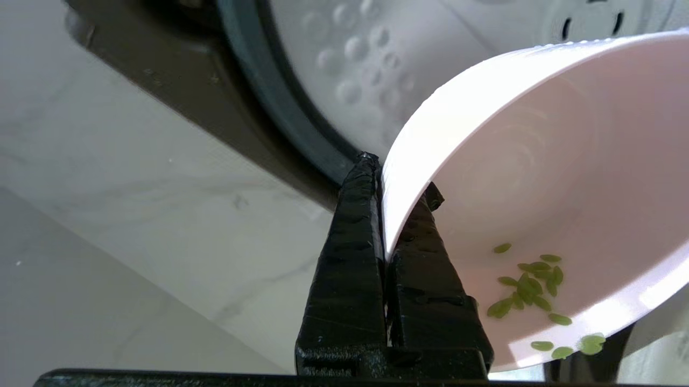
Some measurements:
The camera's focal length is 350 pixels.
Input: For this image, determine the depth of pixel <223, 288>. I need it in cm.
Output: 49.5 cm
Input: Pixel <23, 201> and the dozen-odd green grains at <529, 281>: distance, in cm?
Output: 54.4 cm
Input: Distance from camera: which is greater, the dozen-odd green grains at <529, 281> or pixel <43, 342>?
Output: pixel <43, 342>
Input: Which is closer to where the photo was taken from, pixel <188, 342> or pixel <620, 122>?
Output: pixel <620, 122>
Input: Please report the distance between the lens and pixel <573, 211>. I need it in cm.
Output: 17.6 cm
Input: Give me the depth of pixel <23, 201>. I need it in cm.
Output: 42.2 cm
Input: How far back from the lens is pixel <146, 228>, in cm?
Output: 46.0 cm
